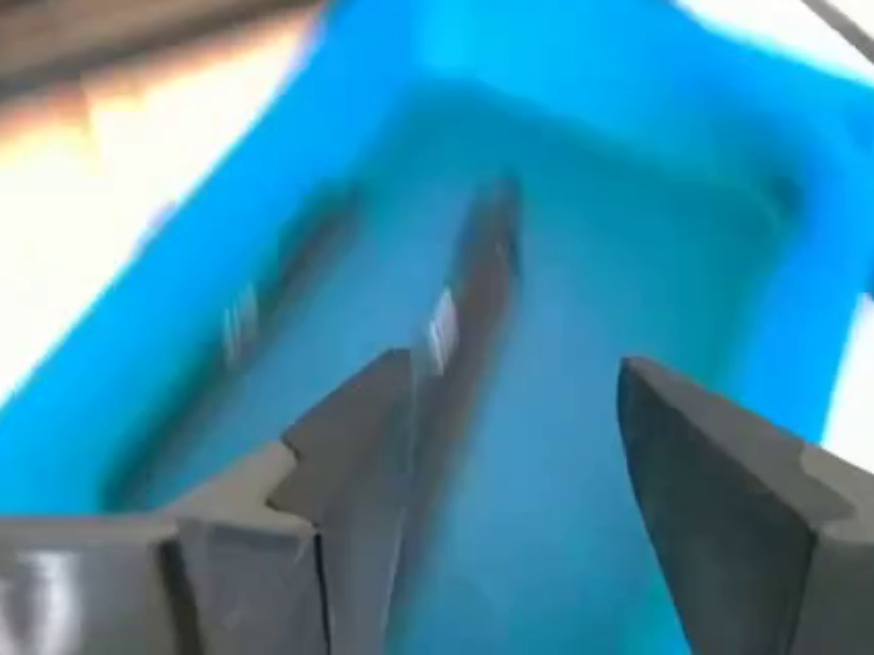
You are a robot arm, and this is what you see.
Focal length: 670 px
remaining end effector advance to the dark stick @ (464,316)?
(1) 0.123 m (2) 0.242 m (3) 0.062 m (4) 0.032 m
(1) 0.123 m
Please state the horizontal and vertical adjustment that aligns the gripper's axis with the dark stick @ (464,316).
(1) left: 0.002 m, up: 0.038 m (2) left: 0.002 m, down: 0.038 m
(2) left: 0.002 m, down: 0.038 m
